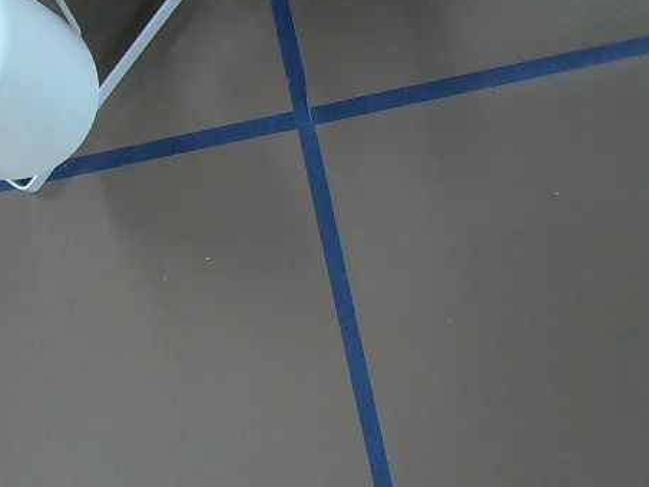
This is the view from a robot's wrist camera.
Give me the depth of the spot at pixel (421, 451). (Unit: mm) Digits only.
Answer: 361
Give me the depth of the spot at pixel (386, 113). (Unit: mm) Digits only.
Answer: 364
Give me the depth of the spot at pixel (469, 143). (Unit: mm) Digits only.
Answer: 368
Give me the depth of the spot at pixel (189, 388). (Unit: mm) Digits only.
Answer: 351
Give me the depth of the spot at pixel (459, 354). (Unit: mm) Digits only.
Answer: 364
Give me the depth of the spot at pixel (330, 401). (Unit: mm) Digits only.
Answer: 357
